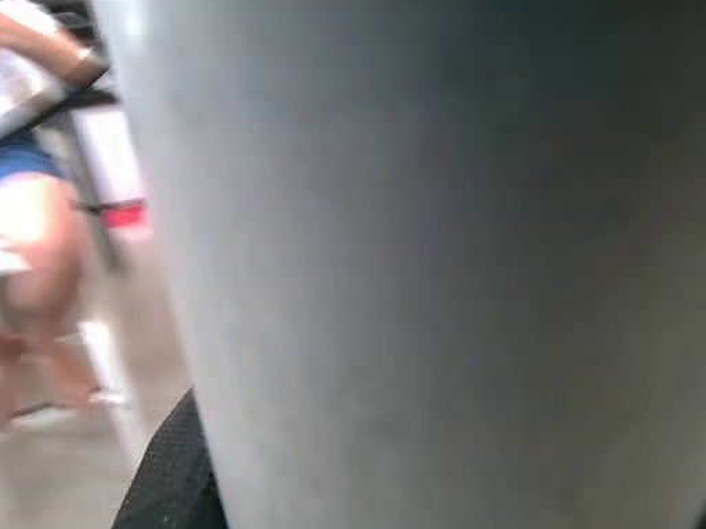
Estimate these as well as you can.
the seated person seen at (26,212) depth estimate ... 92.5 centimetres
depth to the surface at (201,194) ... 5.2 centimetres
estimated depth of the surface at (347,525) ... 6.0 centimetres
